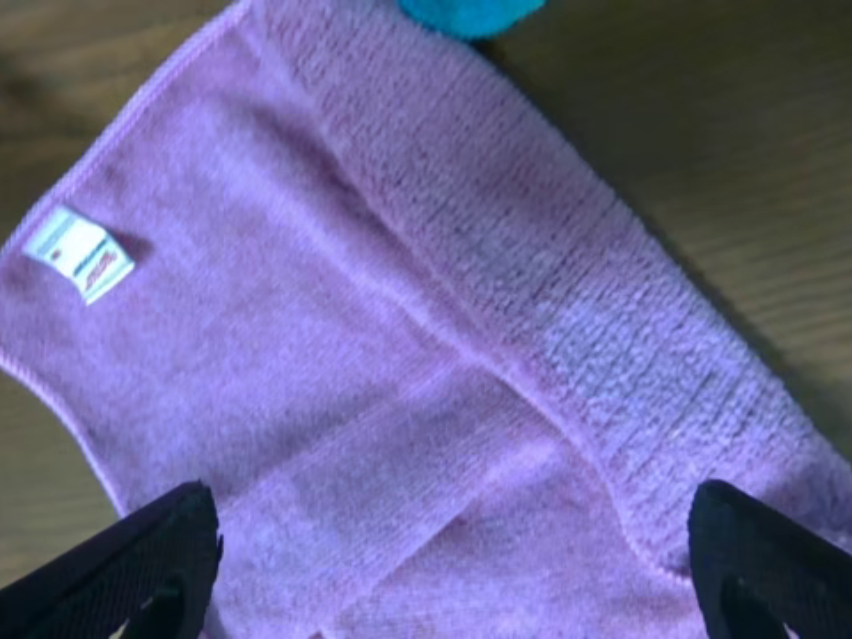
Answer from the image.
Q: How much reach is still needed along the approach axis to get level with the cloth located at column 405, row 345 (cm)? A rough figure will do. Answer in JSON.
A: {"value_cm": 10}
Q: Is the gripper pointing at the cloth located at column 405, row 345 tightly enough, meaning within 4.9cm? Answer in JSON.
A: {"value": true}
